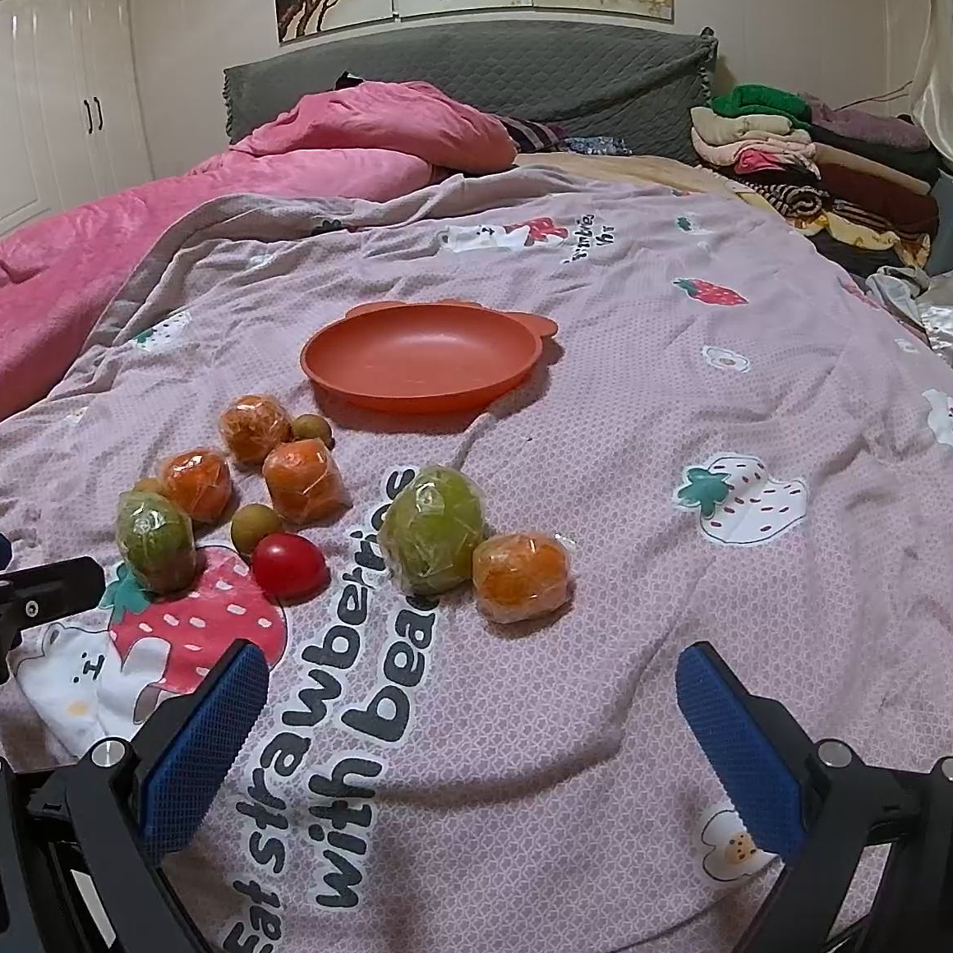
Considering the gripper fingers open to 16 millimetres, is the wrapped orange at column 521, row 577 narrow enough to fit between them? Return a boolean.
False
Ignoring left and right, is the wrapped orange at column 521, row 577 up or down from the empty orange plate at column 416, row 362 in the picture?
Down
For the empty orange plate at column 416, row 362 to reach the wrapped orange at column 521, row 577, which depth direction relative to the camera is needed: farther or closer?
Closer
